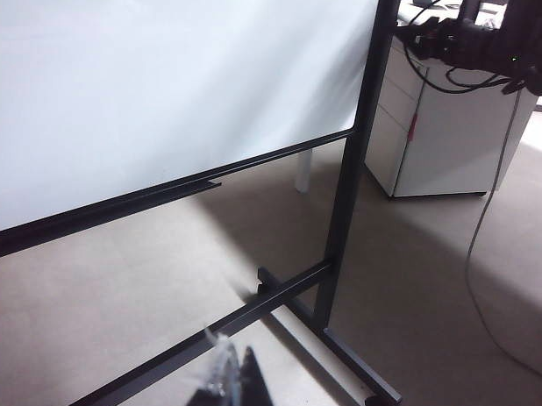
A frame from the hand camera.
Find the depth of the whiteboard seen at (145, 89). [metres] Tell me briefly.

Roughly 0.45 metres from the viewpoint.

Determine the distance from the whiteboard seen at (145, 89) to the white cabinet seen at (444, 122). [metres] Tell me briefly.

roughly 1.43 metres

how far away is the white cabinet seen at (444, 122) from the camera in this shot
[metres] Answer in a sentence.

That's 1.60 metres.

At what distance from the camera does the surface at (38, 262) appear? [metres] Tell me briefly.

Looks like 1.42 metres.

